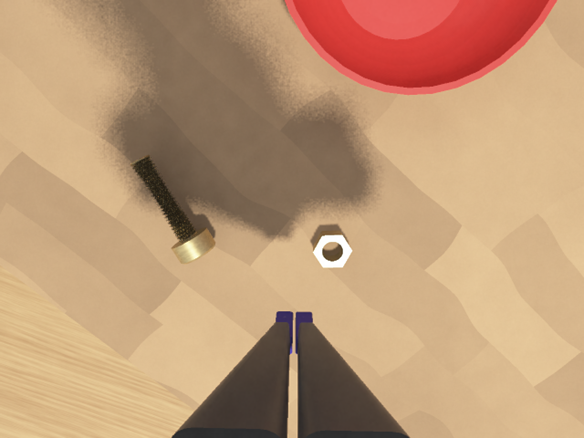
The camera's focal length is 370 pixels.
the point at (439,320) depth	24 centimeters
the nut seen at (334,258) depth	22 centimeters
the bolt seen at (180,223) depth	21 centimeters
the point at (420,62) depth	18 centimeters
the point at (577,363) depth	24 centimeters
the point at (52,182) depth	21 centimeters
